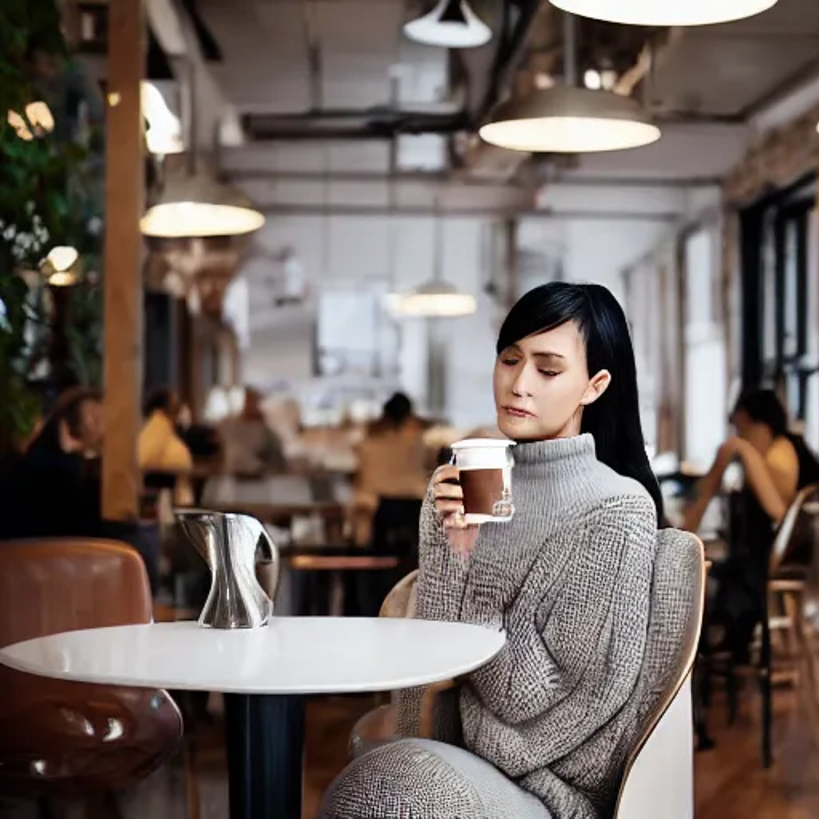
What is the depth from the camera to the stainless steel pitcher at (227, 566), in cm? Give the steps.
Edges: (227, 512), (227, 629)
Real span across the view ≈ 17.3 cm
Apparent span = 629 − 512 = 117 px
Focal length ≈ 1530 px
Depth = focal length × real span / apparent span = 1530 × 17.3 / 117 = 226.2 cm
